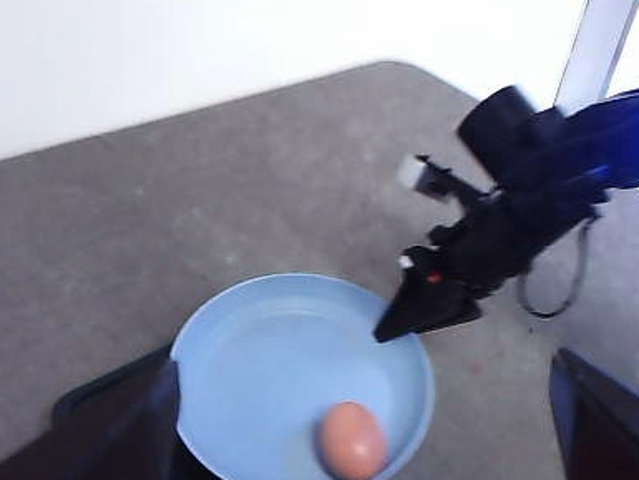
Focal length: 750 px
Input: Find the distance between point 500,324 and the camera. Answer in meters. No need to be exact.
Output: Roughly 0.76 meters.
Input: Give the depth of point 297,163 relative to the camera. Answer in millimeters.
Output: Roughly 956 millimeters.
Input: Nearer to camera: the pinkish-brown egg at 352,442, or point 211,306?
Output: The pinkish-brown egg at 352,442.
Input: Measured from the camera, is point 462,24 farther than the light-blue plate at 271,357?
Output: Yes.
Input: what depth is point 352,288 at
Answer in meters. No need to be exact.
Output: Roughly 0.72 meters.
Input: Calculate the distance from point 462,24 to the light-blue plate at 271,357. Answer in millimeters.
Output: Roughly 885 millimeters.
